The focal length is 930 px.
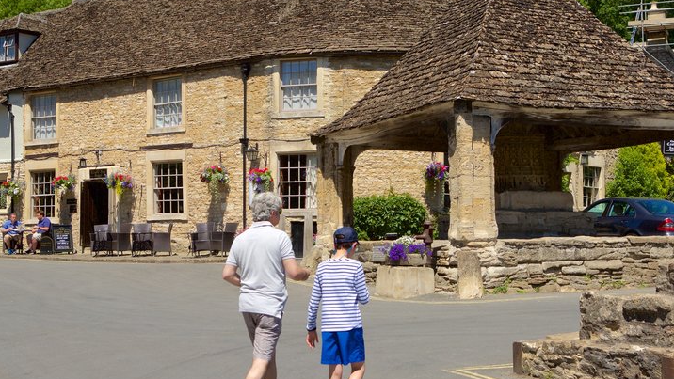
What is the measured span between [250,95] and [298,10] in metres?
3.24

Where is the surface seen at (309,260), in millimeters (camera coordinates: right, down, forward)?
(-582, 1502, 19500)

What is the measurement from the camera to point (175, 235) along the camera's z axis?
27062 millimetres

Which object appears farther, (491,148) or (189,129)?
(189,129)

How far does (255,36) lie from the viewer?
26.6 m

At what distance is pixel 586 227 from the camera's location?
62.3 ft

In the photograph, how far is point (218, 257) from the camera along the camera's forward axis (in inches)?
967

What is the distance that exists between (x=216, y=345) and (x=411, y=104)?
23.0 feet

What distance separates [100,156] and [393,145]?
39.3ft

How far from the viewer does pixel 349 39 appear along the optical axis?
25136 millimetres

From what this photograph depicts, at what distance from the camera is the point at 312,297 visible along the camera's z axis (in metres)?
6.52

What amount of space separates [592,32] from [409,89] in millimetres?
3662

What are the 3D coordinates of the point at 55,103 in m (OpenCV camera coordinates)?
(-9.02, -2.74, 29.86)

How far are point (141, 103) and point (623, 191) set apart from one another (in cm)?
1633

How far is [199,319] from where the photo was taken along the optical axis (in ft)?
41.4

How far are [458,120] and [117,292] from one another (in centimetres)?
684

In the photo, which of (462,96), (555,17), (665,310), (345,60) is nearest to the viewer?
(665,310)

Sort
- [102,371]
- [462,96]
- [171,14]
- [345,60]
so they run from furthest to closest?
[171,14] → [345,60] → [462,96] → [102,371]

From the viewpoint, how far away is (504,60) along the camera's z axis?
51.2 ft

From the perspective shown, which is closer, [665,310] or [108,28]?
[665,310]

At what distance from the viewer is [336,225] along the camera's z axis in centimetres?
1890

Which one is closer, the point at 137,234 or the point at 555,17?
the point at 555,17

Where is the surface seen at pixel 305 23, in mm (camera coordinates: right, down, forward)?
(-896, -4712, 26346)
